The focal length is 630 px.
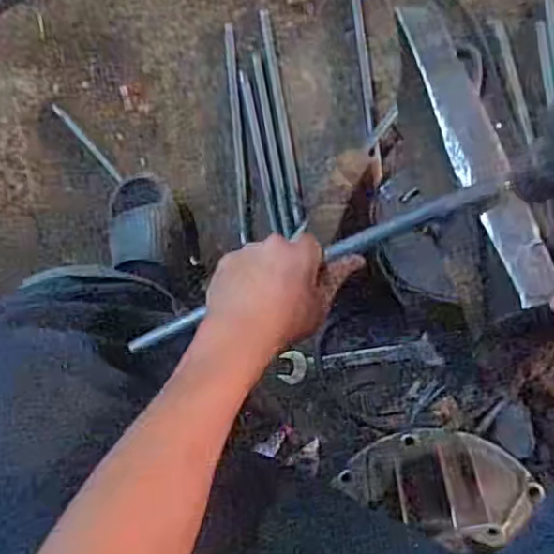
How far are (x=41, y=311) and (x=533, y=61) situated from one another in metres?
0.744

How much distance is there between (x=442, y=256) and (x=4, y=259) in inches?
25.02

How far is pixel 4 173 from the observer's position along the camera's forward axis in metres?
0.976

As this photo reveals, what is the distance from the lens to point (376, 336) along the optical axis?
2.870 ft

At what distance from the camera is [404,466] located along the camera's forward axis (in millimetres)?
770

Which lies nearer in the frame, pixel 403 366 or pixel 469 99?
pixel 469 99

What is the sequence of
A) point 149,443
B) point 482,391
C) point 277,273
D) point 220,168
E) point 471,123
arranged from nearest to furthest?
1. point 149,443
2. point 277,273
3. point 471,123
4. point 482,391
5. point 220,168

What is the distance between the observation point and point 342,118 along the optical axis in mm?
935

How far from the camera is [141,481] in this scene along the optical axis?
1.119 ft

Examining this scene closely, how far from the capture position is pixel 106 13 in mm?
1013

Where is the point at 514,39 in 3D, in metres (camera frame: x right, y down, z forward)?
(0.345, -0.344, 0.925)

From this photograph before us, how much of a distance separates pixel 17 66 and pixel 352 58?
1.685ft

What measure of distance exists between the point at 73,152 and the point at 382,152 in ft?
1.514

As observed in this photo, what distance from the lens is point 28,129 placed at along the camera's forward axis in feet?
3.238

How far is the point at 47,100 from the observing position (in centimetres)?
99.3

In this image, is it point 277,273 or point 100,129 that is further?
point 100,129

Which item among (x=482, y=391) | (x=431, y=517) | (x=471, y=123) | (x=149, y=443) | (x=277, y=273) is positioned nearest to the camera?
(x=149, y=443)

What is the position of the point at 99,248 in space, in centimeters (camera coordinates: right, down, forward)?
(-25.3, -3.9, 92.4)

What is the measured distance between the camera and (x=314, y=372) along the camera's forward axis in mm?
882

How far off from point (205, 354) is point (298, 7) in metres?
0.722

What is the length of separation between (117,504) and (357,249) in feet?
0.950

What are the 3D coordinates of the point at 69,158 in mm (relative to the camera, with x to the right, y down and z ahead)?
(-310, -176, 974)

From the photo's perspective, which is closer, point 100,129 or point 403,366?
point 403,366
